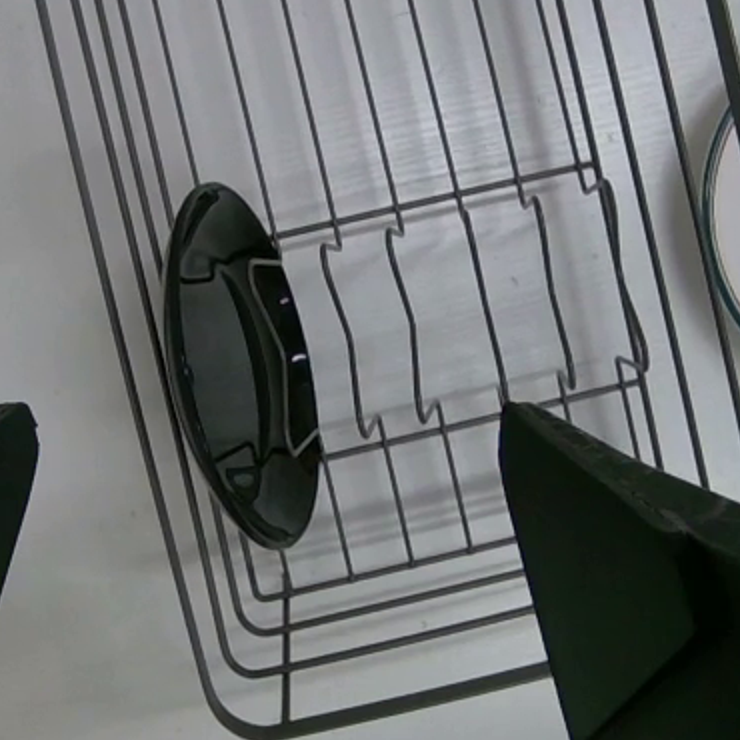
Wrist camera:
Aligning the TCP with the rack seen at (363, 35) requires a shift to the right.
The approach-axis offset between the TCP and the rack seen at (363, 35) is 286 millimetres.
